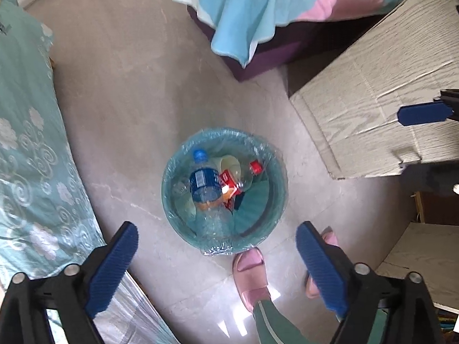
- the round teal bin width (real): 0.241 m.
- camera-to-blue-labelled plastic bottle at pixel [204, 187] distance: 0.395 m.
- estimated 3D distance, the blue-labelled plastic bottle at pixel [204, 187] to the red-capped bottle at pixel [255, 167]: 0.124 m.
